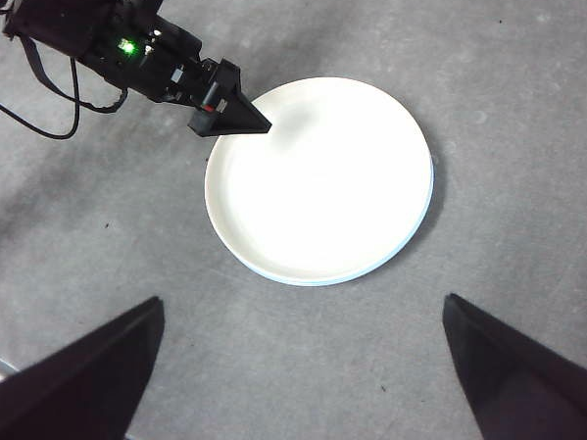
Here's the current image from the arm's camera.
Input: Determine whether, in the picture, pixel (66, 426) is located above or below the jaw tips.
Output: below
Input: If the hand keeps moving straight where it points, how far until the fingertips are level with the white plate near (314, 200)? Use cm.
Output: 27.8
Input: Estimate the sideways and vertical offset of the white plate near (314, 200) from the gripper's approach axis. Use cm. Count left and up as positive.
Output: -0.9, -7.3
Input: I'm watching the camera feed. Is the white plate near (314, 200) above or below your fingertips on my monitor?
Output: above
